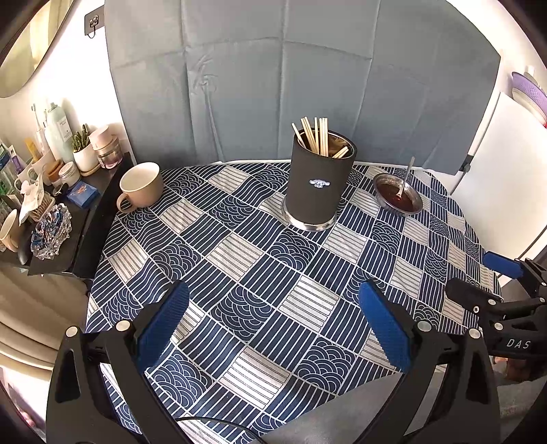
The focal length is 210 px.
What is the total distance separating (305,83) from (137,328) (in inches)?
19.17

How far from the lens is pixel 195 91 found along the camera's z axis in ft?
1.197

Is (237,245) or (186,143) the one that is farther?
(186,143)

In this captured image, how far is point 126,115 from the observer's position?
36.5 cm

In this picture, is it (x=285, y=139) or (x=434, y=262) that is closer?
(x=434, y=262)

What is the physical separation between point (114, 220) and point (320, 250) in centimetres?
45.0

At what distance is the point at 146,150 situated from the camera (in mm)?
453

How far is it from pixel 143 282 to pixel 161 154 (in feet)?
1.089

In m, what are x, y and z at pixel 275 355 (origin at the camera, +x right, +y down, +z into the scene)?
(0.004, 0.187, 0.257)

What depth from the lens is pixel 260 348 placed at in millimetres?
261

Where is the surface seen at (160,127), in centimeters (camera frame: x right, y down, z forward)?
(-26.9, -22.9, 41.3)

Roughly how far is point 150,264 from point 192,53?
0.421 metres

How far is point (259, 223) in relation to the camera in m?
0.410

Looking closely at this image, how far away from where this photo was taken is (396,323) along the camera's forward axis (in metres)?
0.070

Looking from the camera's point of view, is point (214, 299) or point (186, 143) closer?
point (214, 299)

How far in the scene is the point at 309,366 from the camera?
0.809 ft

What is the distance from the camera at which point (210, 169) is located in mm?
507

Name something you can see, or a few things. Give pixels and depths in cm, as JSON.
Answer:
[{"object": "beige mug", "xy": [141, 188], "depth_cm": 35.8}]
